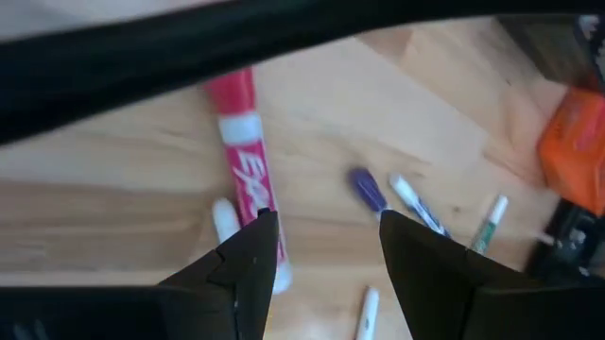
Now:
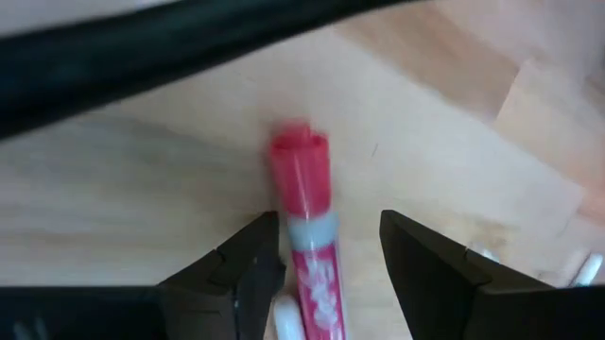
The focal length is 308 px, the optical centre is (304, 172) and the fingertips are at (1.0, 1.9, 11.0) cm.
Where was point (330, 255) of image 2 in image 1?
[259, 152]
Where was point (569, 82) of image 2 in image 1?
[464, 34]
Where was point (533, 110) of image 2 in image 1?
[435, 55]
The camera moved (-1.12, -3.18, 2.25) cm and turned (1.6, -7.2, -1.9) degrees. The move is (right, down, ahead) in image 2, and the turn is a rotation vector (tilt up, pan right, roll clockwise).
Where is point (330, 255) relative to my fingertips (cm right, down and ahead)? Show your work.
In image 1: (259, 152)
Lens distortion: small
With the camera's turn undone = (259, 152) rotated by (-1.6, 7.2, 1.9) degrees = (299, 160)
Parallax in y = 160 − 255 = -95 px
Pixels from centre = 160 − 172 = -12 px
Depth = (focal length × move down − pixels from centre × move ahead) / parallax = (308 × (-3.18) − (-12) × 2.25) / (-95) = (-979.44 − (-27)) / (-95) = -952.44 / (-95) = 10.0 cm
Right of the camera = (x − centre x) × depth / focal length = (330 − 304) × 10.0 / 308 = 0.8 cm
Down from the camera = (y − centre y) × depth / focal length = (255 − 172) × 10.0 / 308 = 2.7 cm
From the fingertips = (right, down, depth) − fingertips = (0.8, 2.7, 10.0) − (1.0, 1.9, 11.0) = (-0.2, 0.8, -1.0) cm
Between the fingers? yes
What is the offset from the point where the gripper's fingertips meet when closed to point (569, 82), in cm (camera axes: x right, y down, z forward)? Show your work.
In image 1: (464, 34)
Lens distortion: small
With the camera's turn undone = (464, 34) rotated by (-1.6, 7.2, 1.9) degrees = (519, 40)
Parallax in x = 519 − 569 = -50 px
Pixels from centre = 519 − 304 = 215 px
Depth = (focal length × move right − pixels from centre × move ahead) / parallax = (308 × (-1.12) − 215 × 2.25) / (-50) = (-344.96 − 483.75) / (-50) = -828.71 / (-50) = 16.6 cm
Right of the camera ≈ 14.5 cm
Down from the camera ≈ -5.0 cm
From the fingertips = (right, down, depth) − fingertips = (14.5, -5.0, 16.6) − (1.0, 1.9, 11.0) = (13.5, -6.9, 5.6) cm
Between the fingers? no
